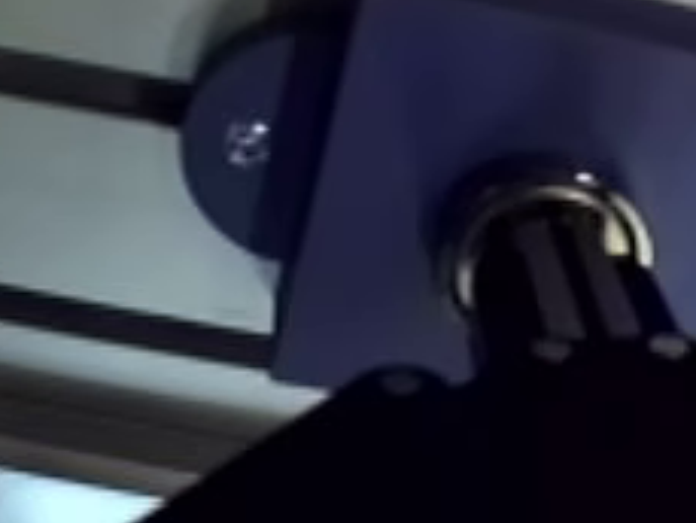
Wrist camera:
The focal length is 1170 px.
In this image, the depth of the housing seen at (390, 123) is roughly 18 cm.
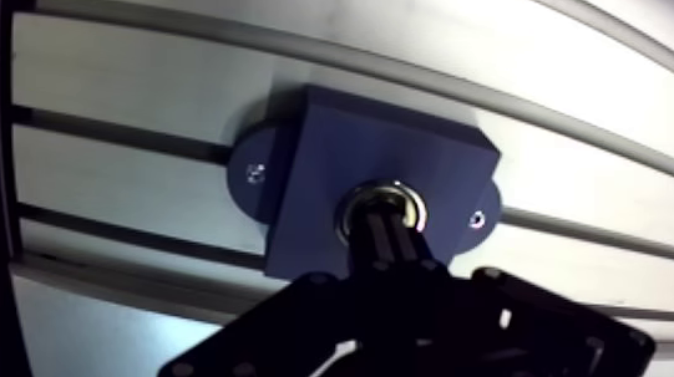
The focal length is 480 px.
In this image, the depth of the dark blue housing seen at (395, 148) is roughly 17 cm.
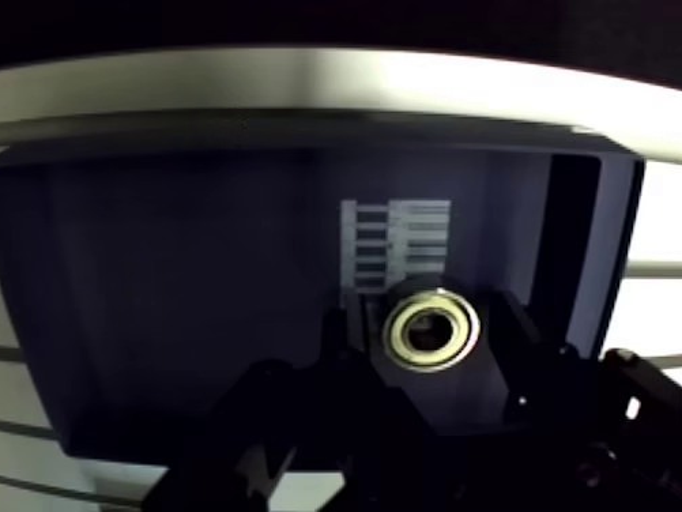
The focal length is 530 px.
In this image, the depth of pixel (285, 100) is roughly 16 cm.
